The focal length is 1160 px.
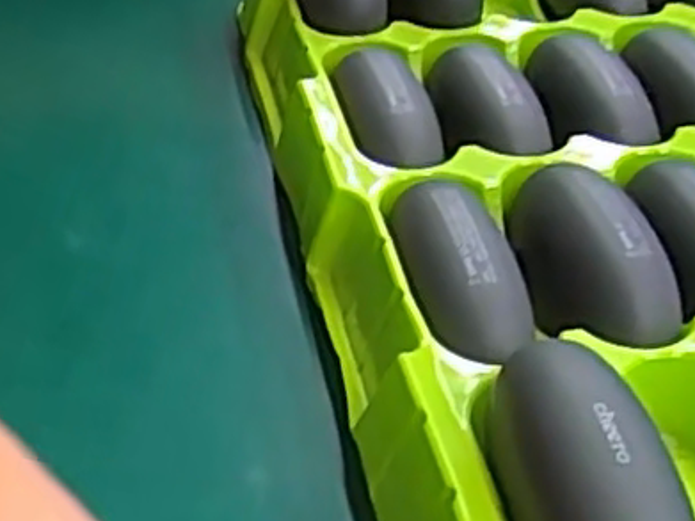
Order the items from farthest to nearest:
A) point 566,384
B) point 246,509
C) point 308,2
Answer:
point 308,2, point 246,509, point 566,384

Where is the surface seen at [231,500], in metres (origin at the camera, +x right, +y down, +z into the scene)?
(-0.024, 0.050, 0.244)

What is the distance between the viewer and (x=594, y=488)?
19.5 centimetres

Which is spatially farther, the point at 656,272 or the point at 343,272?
the point at 343,272

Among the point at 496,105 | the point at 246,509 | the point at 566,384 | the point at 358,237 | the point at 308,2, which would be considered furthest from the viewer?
the point at 308,2

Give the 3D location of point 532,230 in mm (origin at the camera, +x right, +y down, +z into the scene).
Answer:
(45, -7, 282)

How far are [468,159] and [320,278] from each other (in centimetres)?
4.9

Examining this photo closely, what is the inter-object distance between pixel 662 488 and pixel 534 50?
0.20 m

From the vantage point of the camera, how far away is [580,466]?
0.20 meters

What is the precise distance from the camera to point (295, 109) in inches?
12.89

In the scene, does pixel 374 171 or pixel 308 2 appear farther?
pixel 308 2

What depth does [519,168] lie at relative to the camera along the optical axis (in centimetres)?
29.7

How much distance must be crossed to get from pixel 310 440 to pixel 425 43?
14.8 cm

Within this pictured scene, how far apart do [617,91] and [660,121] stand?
0.01 metres

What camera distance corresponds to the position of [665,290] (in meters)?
0.26

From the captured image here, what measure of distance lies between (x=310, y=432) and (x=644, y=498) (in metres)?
0.09

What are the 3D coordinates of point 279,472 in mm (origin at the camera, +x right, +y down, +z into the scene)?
(-14, 45, 249)

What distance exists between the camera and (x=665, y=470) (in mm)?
192

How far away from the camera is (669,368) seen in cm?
24.2

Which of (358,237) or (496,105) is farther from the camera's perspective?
(496,105)

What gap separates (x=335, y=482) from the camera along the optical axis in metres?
0.24

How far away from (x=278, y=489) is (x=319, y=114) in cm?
11.2

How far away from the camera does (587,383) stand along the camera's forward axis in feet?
0.67
